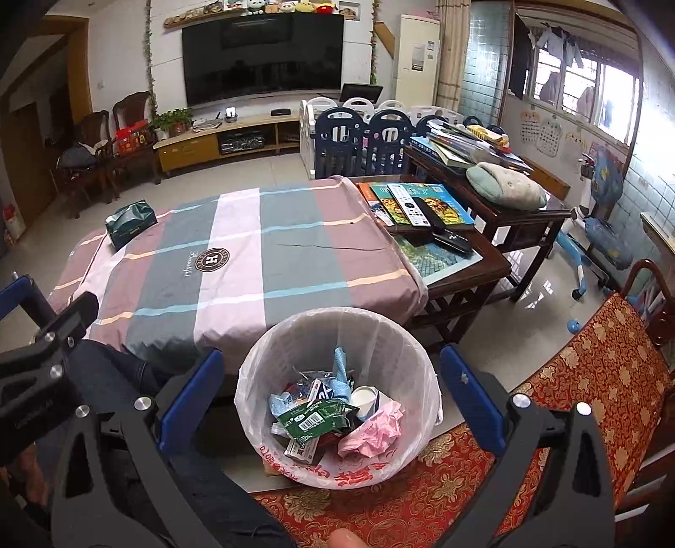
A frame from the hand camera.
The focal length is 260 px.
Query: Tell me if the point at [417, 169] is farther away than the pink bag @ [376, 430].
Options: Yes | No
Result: Yes
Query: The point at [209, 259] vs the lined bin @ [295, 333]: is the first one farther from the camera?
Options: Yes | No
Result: Yes
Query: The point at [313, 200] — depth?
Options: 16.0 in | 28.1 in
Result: 28.1 in
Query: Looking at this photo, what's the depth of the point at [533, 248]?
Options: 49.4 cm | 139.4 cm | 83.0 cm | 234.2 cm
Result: 139.4 cm
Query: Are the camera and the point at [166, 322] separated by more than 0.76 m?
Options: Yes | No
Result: No
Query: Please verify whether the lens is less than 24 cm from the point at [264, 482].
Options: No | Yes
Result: No
